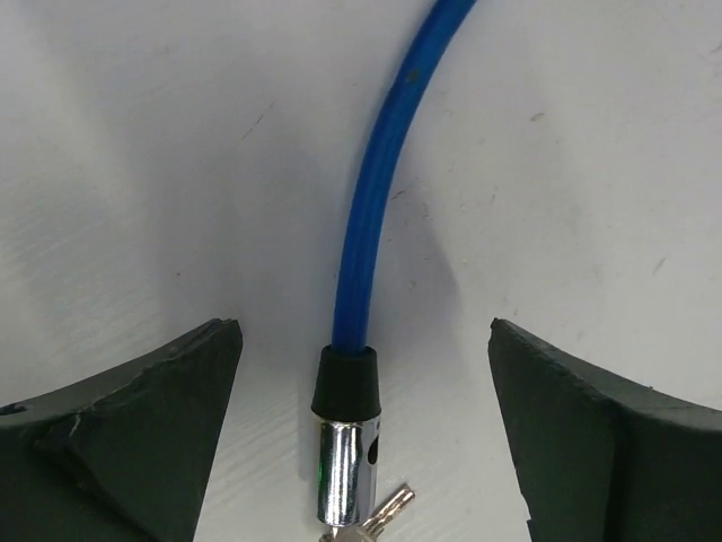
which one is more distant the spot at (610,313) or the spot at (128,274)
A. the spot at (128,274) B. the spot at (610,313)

B. the spot at (610,313)

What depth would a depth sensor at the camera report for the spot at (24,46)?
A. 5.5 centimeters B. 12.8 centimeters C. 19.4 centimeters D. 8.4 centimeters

B. 12.8 centimeters

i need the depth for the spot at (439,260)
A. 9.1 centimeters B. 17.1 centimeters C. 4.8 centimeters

B. 17.1 centimeters

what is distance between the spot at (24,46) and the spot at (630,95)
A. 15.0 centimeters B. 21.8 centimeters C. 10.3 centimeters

B. 21.8 centimeters

